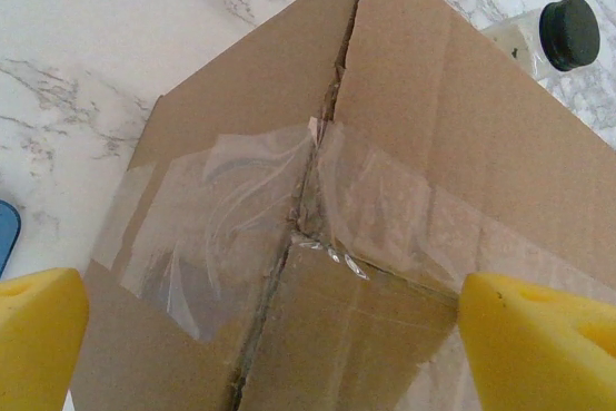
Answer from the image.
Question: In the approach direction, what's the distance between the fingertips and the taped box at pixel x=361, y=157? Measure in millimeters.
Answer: 8 millimeters.

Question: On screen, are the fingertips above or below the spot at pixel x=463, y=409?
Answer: Above.

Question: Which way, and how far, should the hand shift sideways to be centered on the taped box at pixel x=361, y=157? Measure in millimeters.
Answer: Right by 18 millimeters.

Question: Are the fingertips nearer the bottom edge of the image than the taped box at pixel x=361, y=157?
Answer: Yes.

